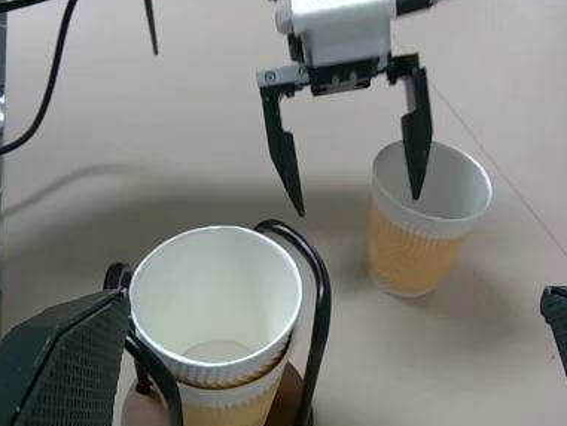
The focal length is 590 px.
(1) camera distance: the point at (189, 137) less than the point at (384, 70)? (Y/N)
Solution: N
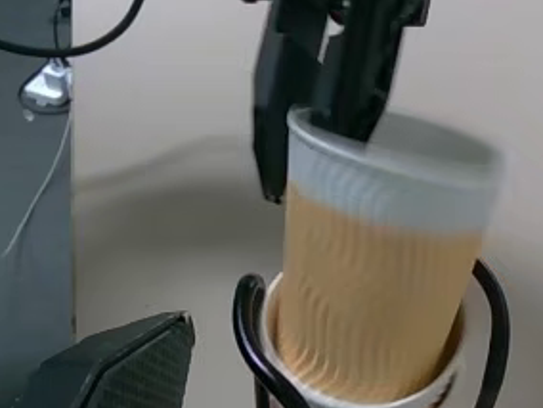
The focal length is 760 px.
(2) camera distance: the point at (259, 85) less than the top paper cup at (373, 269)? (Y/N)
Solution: N
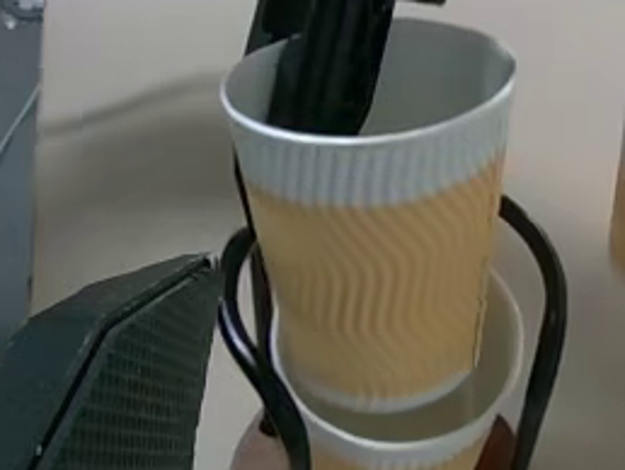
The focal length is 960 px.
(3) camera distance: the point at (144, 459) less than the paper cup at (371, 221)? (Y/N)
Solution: Y
